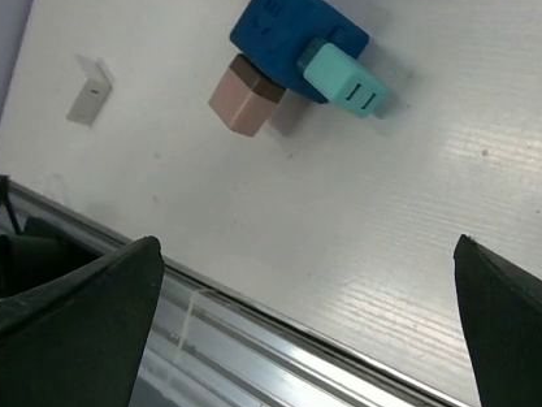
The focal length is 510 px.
**If the teal plug at [343, 81] were stacked directly on top of the pink plug at [243, 100], which way would the teal plug at [343, 81] have to shift sideways in the image: right or left?**
left

**Leave the leftmost of the two items and take the other. Which one gets taken, the pink plug at [243, 100] or the teal plug at [343, 81]?**
the teal plug

